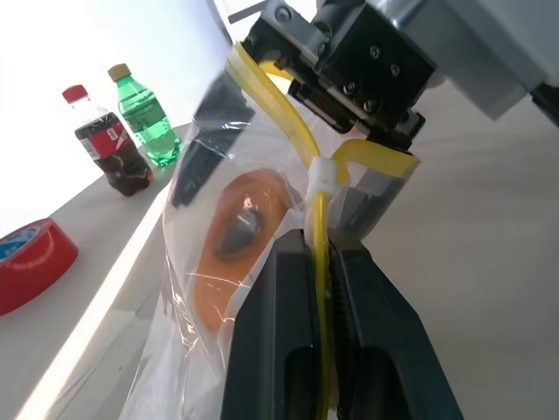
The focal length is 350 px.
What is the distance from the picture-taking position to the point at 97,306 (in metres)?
0.292

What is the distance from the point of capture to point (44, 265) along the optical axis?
0.363m

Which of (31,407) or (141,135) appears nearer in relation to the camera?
(31,407)

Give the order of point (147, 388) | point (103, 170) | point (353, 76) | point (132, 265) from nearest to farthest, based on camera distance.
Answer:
point (353, 76)
point (147, 388)
point (132, 265)
point (103, 170)

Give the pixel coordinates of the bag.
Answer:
[217, 289]

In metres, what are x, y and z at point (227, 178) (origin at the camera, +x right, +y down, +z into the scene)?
(-0.021, -0.012, 0.138)

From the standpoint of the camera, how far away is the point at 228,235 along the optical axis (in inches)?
5.40

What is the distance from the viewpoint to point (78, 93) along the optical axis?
44.6 centimetres

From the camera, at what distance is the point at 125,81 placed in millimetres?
503

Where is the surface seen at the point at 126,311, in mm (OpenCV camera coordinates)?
(-122, 81, 270)

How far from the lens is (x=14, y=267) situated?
13.59 inches

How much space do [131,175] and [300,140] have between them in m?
0.446

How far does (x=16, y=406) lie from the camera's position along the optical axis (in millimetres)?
228

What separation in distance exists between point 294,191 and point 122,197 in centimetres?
47.4

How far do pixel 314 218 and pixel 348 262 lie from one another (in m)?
0.016

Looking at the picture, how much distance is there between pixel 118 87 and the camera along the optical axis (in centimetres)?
50.7

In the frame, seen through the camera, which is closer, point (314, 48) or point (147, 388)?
point (314, 48)

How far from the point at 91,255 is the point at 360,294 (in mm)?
397
